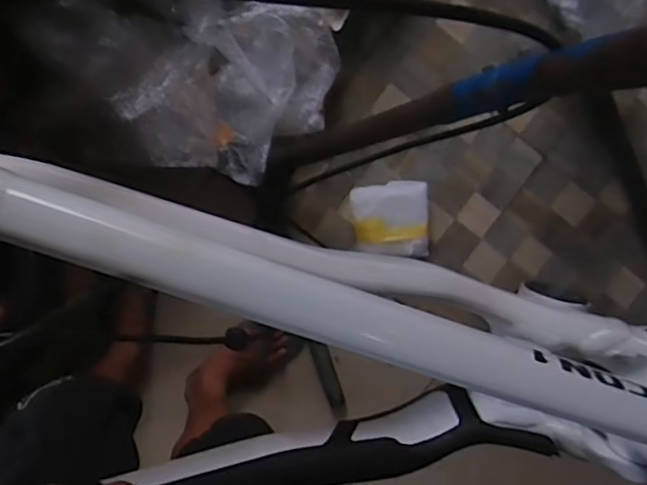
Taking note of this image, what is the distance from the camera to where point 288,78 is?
1082 mm

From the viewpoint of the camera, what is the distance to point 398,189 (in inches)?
46.29

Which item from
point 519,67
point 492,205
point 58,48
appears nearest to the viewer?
point 519,67

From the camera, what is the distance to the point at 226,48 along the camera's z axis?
41.70 inches

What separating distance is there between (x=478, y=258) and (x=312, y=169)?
1.264ft

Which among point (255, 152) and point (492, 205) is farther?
point (492, 205)

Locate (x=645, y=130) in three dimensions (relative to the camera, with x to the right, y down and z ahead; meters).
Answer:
(0.609, -0.212, 1.195)

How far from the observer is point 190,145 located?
1.091m

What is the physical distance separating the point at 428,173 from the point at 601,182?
1.144 feet

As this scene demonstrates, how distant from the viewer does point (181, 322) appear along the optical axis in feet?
3.836

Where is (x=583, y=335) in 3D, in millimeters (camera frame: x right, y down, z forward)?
(159, 57, 388)

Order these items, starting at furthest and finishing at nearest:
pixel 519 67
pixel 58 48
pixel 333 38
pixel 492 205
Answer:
1. pixel 492 205
2. pixel 333 38
3. pixel 58 48
4. pixel 519 67

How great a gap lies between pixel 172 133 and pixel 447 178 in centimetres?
51.8

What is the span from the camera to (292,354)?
1257 millimetres

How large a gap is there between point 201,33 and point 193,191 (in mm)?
277

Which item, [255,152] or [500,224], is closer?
[255,152]

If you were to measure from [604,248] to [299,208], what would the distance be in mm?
592

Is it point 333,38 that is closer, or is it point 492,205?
point 333,38

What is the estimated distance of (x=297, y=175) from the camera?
43.45 inches

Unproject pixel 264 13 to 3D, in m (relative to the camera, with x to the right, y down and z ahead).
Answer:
(-0.103, -0.399, 1.099)

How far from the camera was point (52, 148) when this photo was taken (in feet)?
3.573

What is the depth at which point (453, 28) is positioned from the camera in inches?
46.37

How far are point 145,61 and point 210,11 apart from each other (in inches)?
5.53
